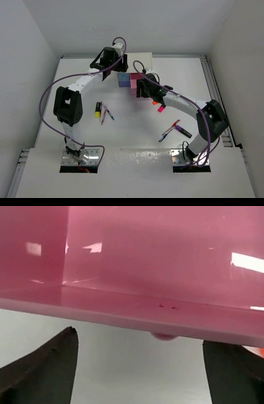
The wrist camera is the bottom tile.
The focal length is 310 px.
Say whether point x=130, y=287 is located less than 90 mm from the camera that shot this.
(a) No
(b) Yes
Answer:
a
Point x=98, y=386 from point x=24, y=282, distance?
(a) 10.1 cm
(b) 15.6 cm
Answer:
b
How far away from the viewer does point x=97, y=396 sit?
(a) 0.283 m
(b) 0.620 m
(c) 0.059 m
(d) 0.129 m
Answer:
a
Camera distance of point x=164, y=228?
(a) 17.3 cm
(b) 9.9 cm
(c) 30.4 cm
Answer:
a
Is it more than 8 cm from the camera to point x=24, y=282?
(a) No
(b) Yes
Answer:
b
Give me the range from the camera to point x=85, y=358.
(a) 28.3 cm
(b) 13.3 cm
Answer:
a
